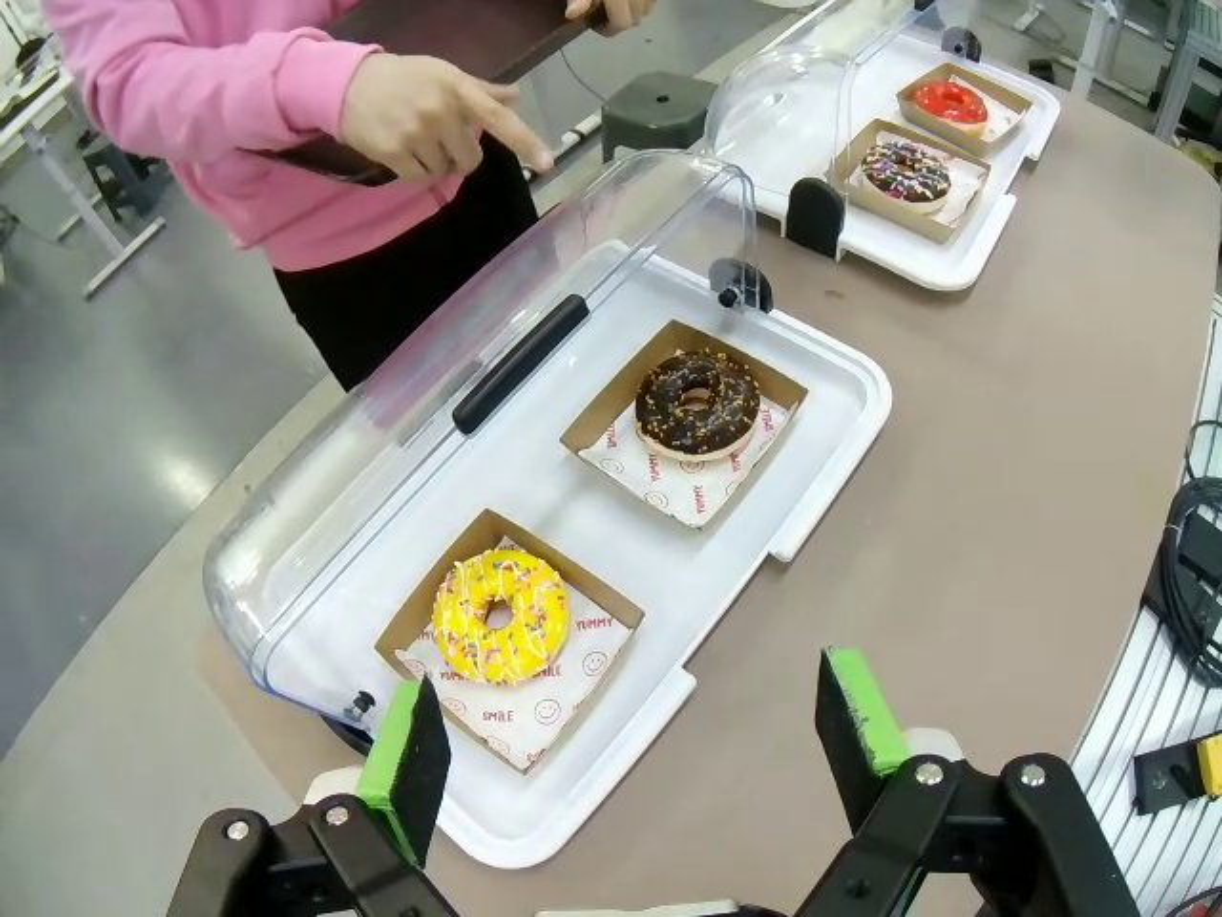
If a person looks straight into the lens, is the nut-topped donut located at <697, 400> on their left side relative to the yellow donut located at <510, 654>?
Yes
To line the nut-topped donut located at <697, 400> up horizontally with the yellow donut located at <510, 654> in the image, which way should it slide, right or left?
Left
